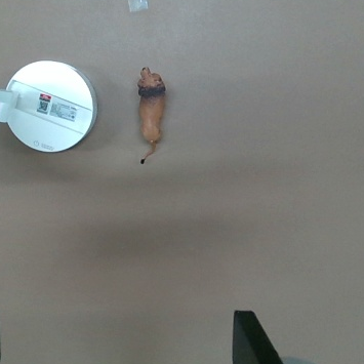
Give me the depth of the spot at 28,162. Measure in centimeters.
54.2 cm

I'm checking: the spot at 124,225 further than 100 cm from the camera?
no

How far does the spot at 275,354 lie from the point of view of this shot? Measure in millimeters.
123 mm

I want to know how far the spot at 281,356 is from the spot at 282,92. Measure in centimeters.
39.8 cm

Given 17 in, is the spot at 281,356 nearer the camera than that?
no

